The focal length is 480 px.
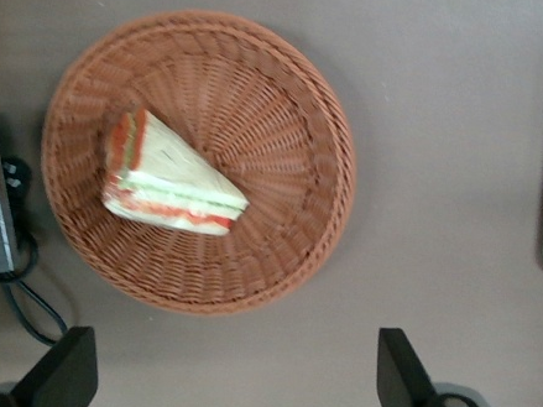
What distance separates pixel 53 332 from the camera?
57.0 centimetres

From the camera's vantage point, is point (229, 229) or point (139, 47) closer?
point (139, 47)

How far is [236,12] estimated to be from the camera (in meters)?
0.449

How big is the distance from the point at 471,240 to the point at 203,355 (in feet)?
1.088

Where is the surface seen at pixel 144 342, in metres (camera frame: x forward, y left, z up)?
(0.569, 0.149, -0.161)

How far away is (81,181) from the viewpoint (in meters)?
0.472

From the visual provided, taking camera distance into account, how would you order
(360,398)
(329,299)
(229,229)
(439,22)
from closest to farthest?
(439,22)
(229,229)
(329,299)
(360,398)

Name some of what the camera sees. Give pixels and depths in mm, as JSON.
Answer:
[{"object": "sandwich", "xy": [170, 181], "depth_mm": 398}, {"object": "round reddish-brown wicker basket", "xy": [286, 125], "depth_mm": 472}]

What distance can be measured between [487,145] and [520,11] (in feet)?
0.428

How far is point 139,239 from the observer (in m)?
0.511

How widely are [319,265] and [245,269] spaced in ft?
0.265

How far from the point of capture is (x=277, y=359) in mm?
571

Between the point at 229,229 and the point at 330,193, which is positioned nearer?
the point at 330,193

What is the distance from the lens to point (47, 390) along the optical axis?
119 millimetres

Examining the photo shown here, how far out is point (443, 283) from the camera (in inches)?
21.02

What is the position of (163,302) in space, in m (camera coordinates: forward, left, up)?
(0.492, 0.109, -0.100)

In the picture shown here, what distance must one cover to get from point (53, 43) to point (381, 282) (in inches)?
16.60

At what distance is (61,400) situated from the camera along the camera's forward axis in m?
0.126
